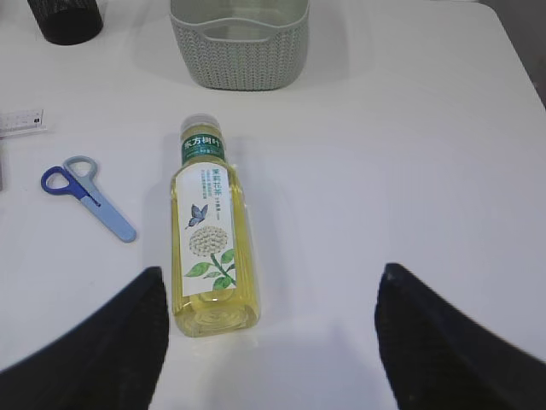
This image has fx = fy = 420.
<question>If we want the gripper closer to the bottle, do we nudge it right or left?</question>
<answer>left</answer>
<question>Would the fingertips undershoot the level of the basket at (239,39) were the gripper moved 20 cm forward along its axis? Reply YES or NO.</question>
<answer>YES</answer>
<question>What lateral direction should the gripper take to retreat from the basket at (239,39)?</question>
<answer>right</answer>
